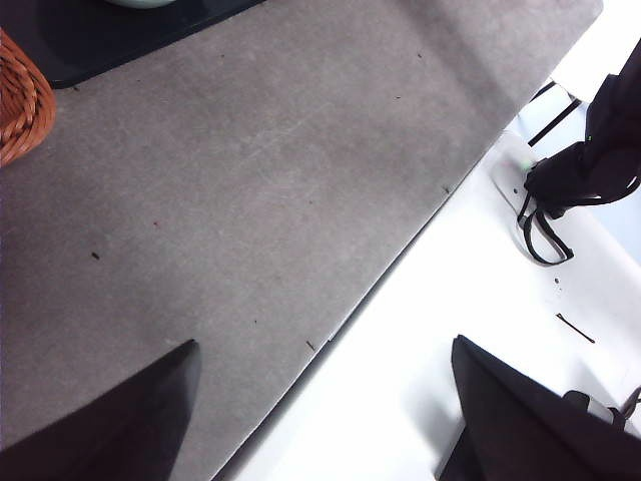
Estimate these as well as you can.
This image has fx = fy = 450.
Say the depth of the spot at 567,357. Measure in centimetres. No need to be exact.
roughly 46 centimetres
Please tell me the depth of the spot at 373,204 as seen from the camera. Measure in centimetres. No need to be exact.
roughly 41 centimetres
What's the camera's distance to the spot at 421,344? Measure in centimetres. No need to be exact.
roughly 38 centimetres
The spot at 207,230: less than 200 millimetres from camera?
no
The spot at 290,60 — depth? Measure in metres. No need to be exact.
roughly 0.42 metres
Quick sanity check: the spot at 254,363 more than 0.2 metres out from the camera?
yes
